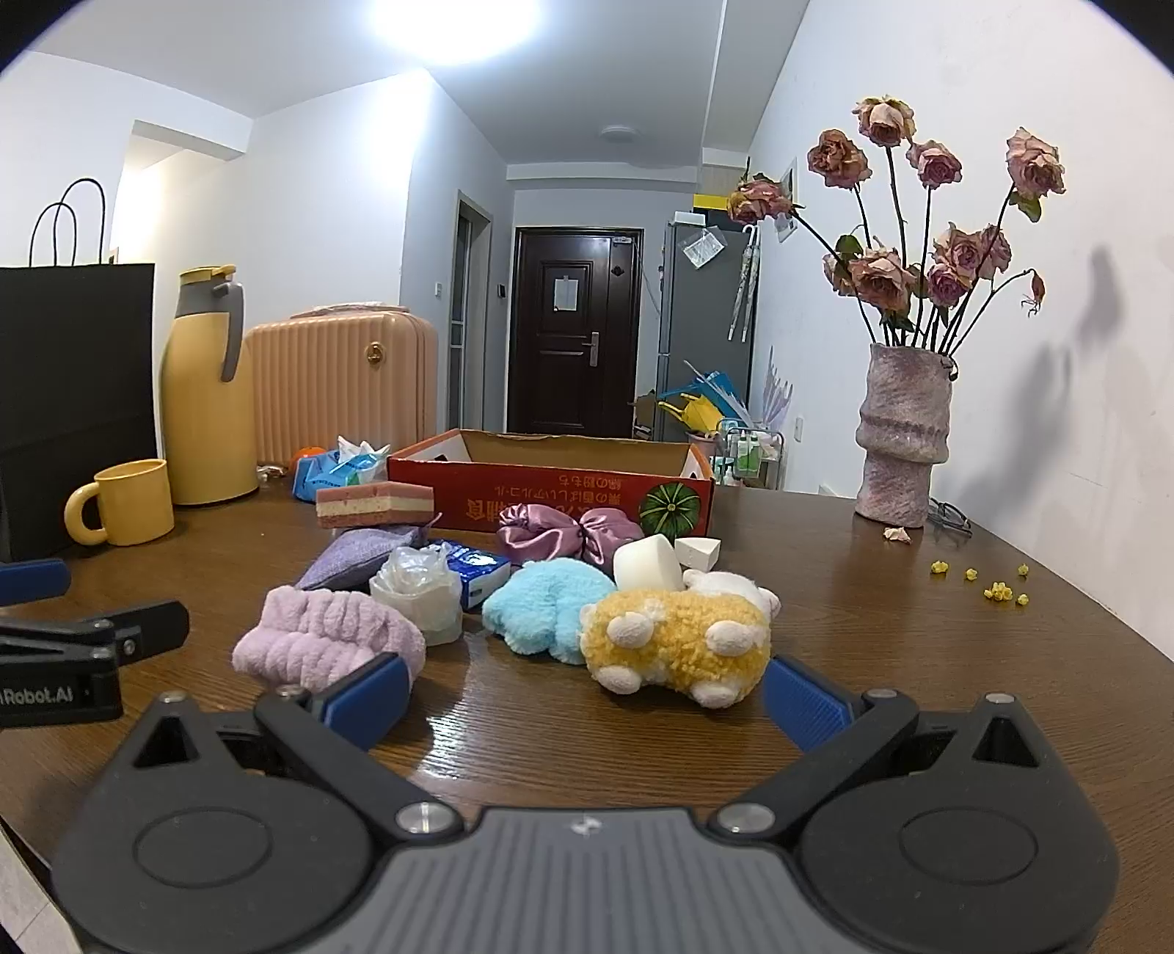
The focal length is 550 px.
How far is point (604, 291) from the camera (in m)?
4.564
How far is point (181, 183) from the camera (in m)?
2.511
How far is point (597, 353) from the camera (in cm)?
474.2
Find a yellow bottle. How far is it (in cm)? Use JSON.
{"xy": [205, 376], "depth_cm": 53.6}
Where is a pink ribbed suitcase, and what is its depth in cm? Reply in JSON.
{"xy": [352, 372], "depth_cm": 69.3}
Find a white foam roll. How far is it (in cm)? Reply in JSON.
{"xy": [646, 564], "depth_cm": 33.9}
